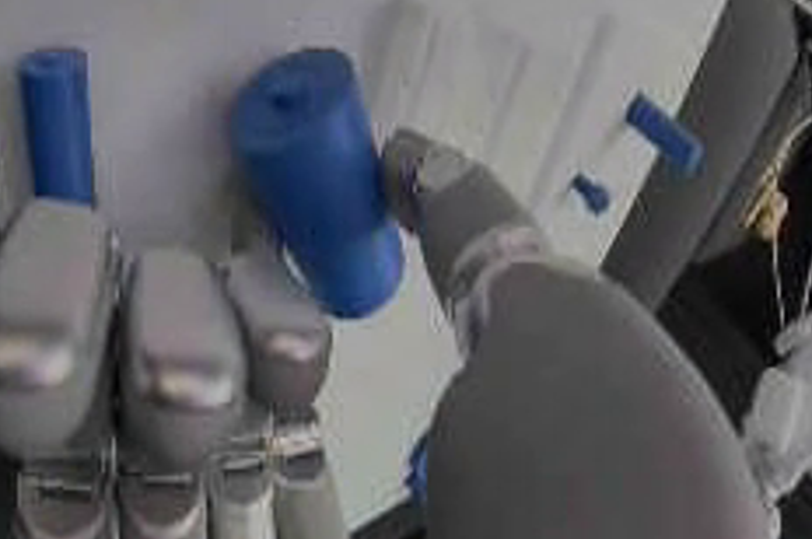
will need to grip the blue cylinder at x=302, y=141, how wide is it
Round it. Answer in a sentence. The real-world width of the blue cylinder at x=302, y=141 is close to 0.03 metres.
